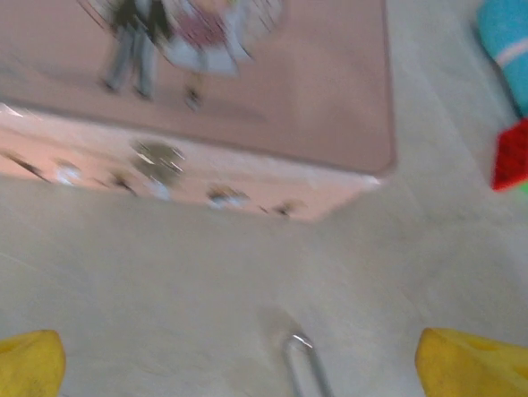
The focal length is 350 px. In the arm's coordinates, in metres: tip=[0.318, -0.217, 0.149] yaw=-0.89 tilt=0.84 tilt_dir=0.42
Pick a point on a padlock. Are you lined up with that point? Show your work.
Padlock: pixel (298, 341)
Where the gripper would land if it went straight down: (178, 346)
Error right in the image ~ 0.078 m
Error up in the image ~ 0.002 m
Image right, in the arm's axes = (cos(yaw), sin(yaw)) = (cos(-0.89), sin(-0.89)) = (0.629, -0.777)
Image up, in the arm's axes = (-sin(yaw), cos(yaw)) = (0.777, 0.629)
Move = error right * image right + error up * image up = 0.078 * (0.629, -0.777) + 0.002 * (0.777, 0.629) = (0.051, -0.059) m
Goal = tip + move = (0.318, -0.217) + (0.051, -0.059) = (0.369, -0.276) m
Distance to move = sqrt(0.051**2 + (-0.059)**2) = 0.078 m
Lined up (within 0.02 m)? 0.078 >= 0.02, so no
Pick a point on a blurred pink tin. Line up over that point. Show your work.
Blurred pink tin: pixel (313, 99)
Where the gripper would land if it went straight down: (178, 346)
Error right in the image ~ 0.053 m
Error up in the image ~ 0.121 m
Image right, in the arm's axes = (cos(yaw), sin(yaw)) = (cos(-0.89), sin(-0.89)) = (0.629, -0.777)
Image up, in the arm's axes = (-sin(yaw), cos(yaw)) = (0.777, 0.629)
Move = error right * image right + error up * image up = 0.053 * (0.629, -0.777) + 0.121 * (0.777, 0.629) = (0.127, 0.035) m
Goal = tip + move = (0.318, -0.217) + (0.127, 0.035) = (0.445, -0.182) m
Distance to move = sqrt(0.127**2 + 0.035**2) = 0.132 m
Lined up before moving (within 0.02 m)? 0.132 >= 0.02, so no
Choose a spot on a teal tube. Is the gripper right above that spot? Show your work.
Teal tube: pixel (506, 40)
Where the gripper would land if it went straight down: (178, 346)
Error right in the image ~ 0.294 m
Error up in the image ~ 0.272 m
Image right, in the arm's axes = (cos(yaw), sin(yaw)) = (cos(-0.89), sin(-0.89)) = (0.629, -0.777)
Image up, in the arm's axes = (-sin(yaw), cos(yaw)) = (0.777, 0.629)
Move = error right * image right + error up * image up = 0.294 * (0.629, -0.777) + 0.272 * (0.777, 0.629) = (0.396, -0.057) m
Goal = tip + move = (0.318, -0.217) + (0.396, -0.057) = (0.714, -0.274) m
Distance to move = sqrt(0.396**2 + (-0.057)**2) = 0.400 m
Lined up (within 0.02 m)? 0.400 >= 0.02, so no
